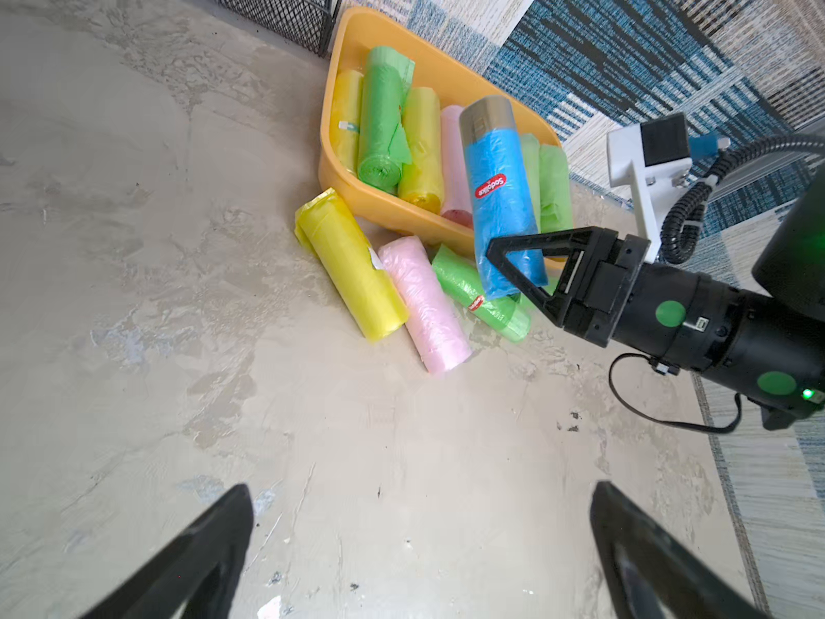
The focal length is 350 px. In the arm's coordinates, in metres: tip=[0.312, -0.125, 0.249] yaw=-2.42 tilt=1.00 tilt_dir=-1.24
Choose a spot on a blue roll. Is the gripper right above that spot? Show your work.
Blue roll: pixel (505, 204)
Going straight down, the gripper lands at: (280, 477)
Error right in the picture ≈ 0.120 m
Error up in the picture ≈ 0.192 m
Picture right, in the arm's axes = (cos(yaw), sin(yaw)) = (cos(-2.42), sin(-2.42)) = (-0.751, -0.661)
Picture up, in the arm's axes = (-sin(yaw), cos(yaw)) = (0.661, -0.751)
Move = error right · picture right + error up · picture up = 0.120 · (-0.751, -0.661) + 0.192 · (0.661, -0.751) = (0.037, -0.224) m
Target = tip + move = (0.312, -0.125) + (0.037, -0.224) = (0.349, -0.349) m
Distance to move = √(0.037² + (-0.224)²) = 0.227 m
Lined up (within 0.02 m)? 0.227 ≥ 0.02, so no
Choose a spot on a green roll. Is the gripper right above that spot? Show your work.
Green roll: pixel (497, 316)
Going straight down, the gripper lands at: (280, 477)
Error right in the picture ≈ 0.208 m
Error up in the picture ≈ 0.156 m
Picture right, in the arm's axes = (cos(yaw), sin(yaw)) = (cos(-2.42), sin(-2.42)) = (-0.751, -0.661)
Picture up, in the arm's axes = (-sin(yaw), cos(yaw)) = (0.661, -0.751)
Move = error right · picture right + error up · picture up = 0.208 · (-0.751, -0.661) + 0.156 · (0.661, -0.751) = (-0.053, -0.255) m
Target = tip + move = (0.312, -0.125) + (-0.053, -0.255) = (0.259, -0.380) m
Distance to move = √((-0.053)² + (-0.255)²) = 0.260 m
Lined up (within 0.02 m)? 0.260 ≥ 0.02, so no
